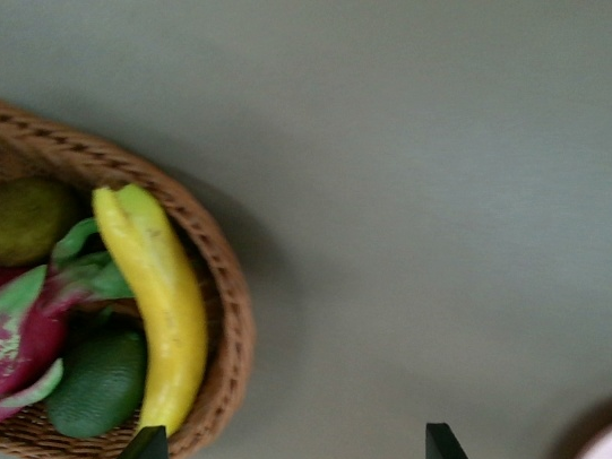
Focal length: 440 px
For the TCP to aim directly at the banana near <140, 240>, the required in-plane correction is 3.8 inches to the left and 2.7 inches up.
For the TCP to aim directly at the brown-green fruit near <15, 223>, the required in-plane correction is 7.5 inches to the left and 3.1 inches up.
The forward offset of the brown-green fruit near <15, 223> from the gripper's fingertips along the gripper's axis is 5.1 inches.
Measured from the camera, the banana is 10.1 inches away.
